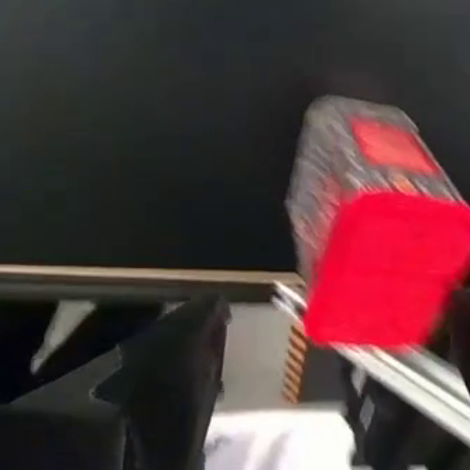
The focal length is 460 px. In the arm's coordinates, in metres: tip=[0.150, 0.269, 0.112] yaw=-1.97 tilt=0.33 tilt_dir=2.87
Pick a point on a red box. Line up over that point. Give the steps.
Red box: pixel (384, 243)
Where the gripper would land: (329, 207)
Gap right in the image ≈ 0.016 m
Gap up in the image ≈ -0.006 m
Image right, in the arm's axes = (cos(yaw), sin(yaw)) = (cos(-1.97), sin(-1.97)) = (-0.389, -0.921)
Image up, in the arm's axes = (-sin(yaw), cos(yaw)) = (0.921, -0.389)
Move = gap right * image right + gap up * image up = 0.016 * (-0.389, -0.921) + (-0.006) * (0.921, -0.389) = (-0.012, -0.012) m
Target = tip + move = (0.150, 0.269) + (-0.012, -0.012) = (0.138, 0.257) m
Length of the move = sqrt((-0.012)^2 + (-0.012)^2) = 0.017 m
Lined up already (within 0.02 m)? 0.017 < 0.02, so yes
